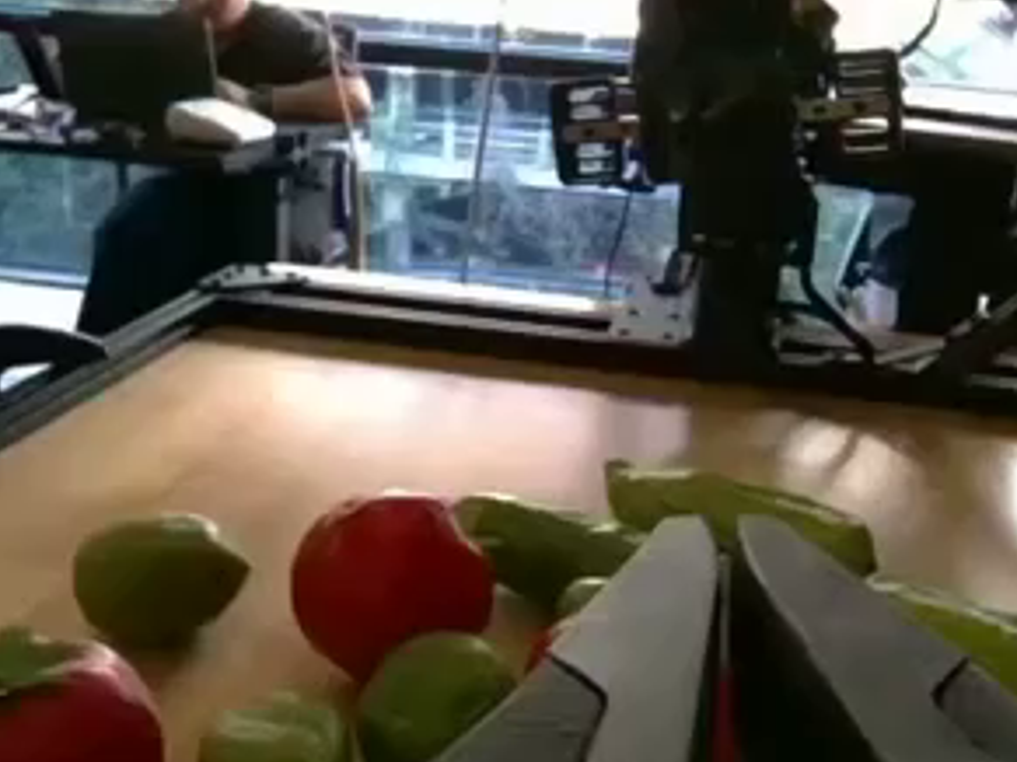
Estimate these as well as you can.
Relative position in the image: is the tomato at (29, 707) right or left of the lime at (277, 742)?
left

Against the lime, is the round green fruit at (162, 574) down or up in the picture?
up

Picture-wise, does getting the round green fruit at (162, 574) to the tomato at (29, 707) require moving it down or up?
down

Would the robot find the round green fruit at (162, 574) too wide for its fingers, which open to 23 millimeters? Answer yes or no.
Yes

